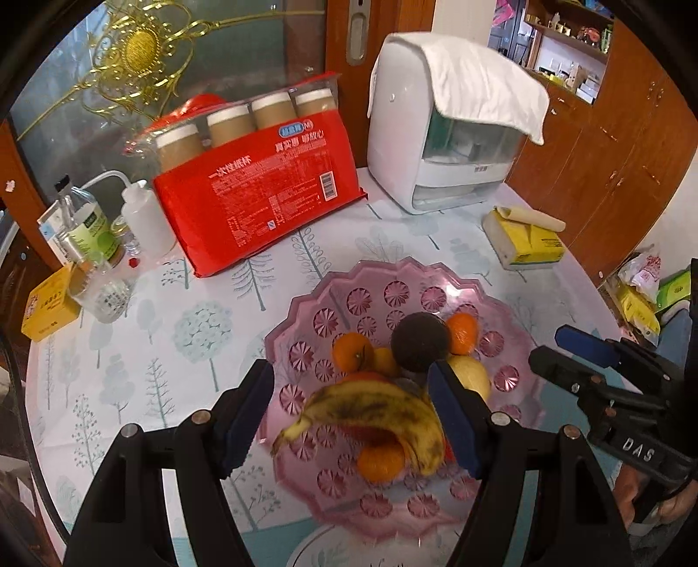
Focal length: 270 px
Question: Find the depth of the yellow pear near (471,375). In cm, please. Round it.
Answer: 22 centimeters

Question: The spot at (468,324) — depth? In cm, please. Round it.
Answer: 25 centimeters

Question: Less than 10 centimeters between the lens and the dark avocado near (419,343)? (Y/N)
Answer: N

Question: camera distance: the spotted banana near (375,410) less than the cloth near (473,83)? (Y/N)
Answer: Y

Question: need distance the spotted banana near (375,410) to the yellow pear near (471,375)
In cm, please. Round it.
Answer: 11 centimeters

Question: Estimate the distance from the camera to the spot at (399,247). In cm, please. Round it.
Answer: 39 centimeters

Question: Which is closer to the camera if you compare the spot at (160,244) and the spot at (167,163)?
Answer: The spot at (167,163)

